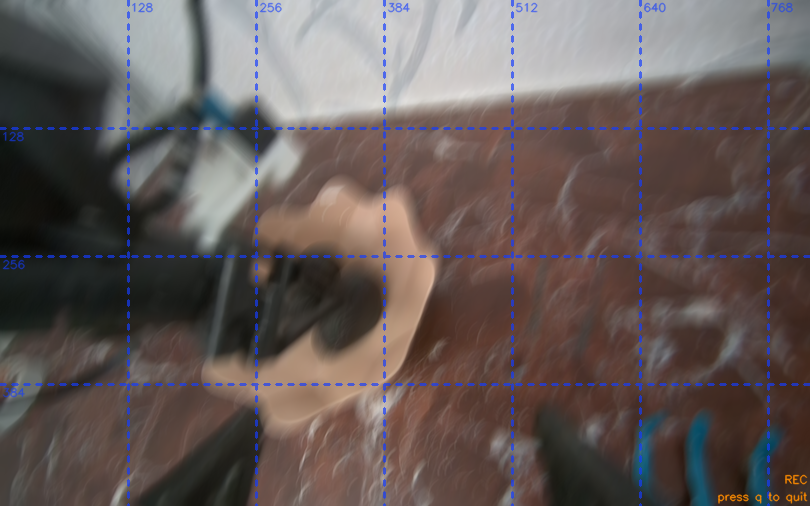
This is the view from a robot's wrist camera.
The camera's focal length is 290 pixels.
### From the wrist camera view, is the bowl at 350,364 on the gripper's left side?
yes

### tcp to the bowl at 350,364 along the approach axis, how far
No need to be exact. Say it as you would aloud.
fifteen centimetres

